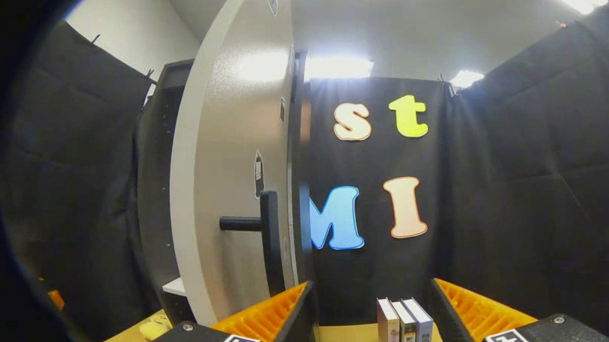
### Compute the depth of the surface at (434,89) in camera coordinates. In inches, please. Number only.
43.4

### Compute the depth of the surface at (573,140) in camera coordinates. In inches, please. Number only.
14.9

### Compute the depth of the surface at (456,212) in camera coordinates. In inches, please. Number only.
33.7

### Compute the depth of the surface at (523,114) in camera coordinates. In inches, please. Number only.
23.6

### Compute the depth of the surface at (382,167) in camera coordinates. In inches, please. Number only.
39.3

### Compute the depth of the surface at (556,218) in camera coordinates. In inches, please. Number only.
16.4

